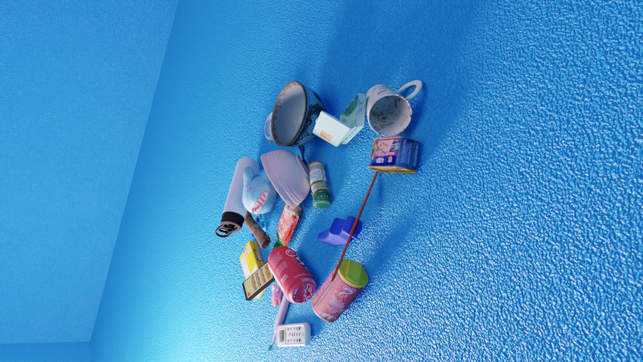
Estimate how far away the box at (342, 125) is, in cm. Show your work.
Edges: (312, 132), (365, 107)
True span parallel to the image plane ≈ 12.1 cm
Apparent span = √((365 - 312)² + (132 - 107)²) = 59 px
Focal length ≈ 460 px
Depth = focal length × true span / apparent span = 460 × 12.1 / 59 = 94.3 cm
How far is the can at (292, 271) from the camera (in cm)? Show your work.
Edges: (275, 247), (306, 300)
True span parallel to the image plane ≈ 14.3 cm
Apparent span = √((306 - 275)² + (300 - 247)²) = 61 px
Depth = focal length × true span / apparent span = 460 × 14.3 / 61 = 107.8 cm
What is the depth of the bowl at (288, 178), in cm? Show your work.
Edges: (268, 152), (298, 205)
True span parallel to the image plane ≈ 14.7 cm
Apparent span = √((298 - 268)² + (205 - 152)²) = 61 px
Depth = focal length × true span / apparent span = 460 × 14.7 / 61 = 110.9 cm
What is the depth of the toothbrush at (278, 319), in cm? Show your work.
Edges: (286, 297), (270, 350)
True span parallel to the image plane ≈ 13.5 cm
Apparent span = √((286 - 270)² + (350 - 297)²) = 55 px
Depth = focal length × true span / apparent span = 460 × 13.5 / 55 = 112.9 cm
